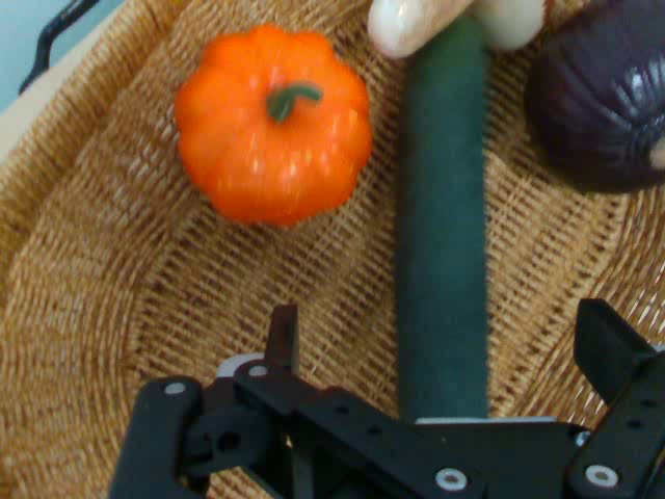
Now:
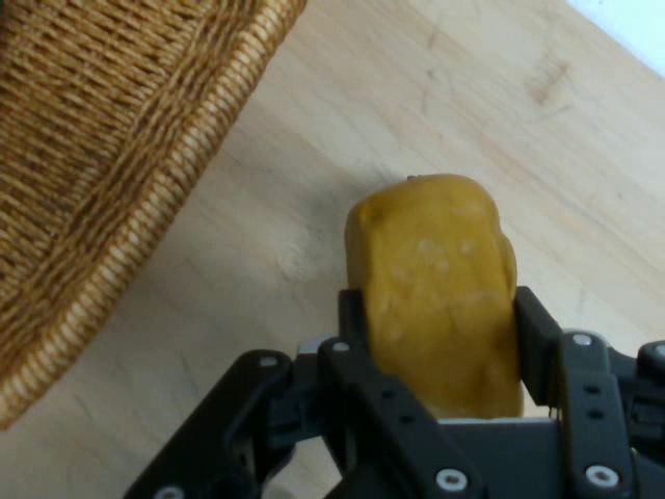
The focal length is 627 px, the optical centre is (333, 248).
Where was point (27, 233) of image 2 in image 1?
hidden
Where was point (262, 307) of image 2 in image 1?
out of view
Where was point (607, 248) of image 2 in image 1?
out of view
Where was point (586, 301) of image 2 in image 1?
out of view
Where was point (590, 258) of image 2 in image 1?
out of view
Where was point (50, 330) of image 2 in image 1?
out of view
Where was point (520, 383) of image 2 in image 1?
out of view
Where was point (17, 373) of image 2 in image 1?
out of view
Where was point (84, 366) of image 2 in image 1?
out of view
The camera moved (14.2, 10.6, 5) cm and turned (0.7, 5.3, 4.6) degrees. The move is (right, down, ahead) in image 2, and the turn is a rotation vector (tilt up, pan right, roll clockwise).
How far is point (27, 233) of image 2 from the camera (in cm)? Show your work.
Match in image 1: hidden, so can't triangulate
Depth by eye: about 22.8 cm
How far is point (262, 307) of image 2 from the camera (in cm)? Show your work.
Match in image 1: out of view, so can't triangulate
Depth by eye: about 23.8 cm
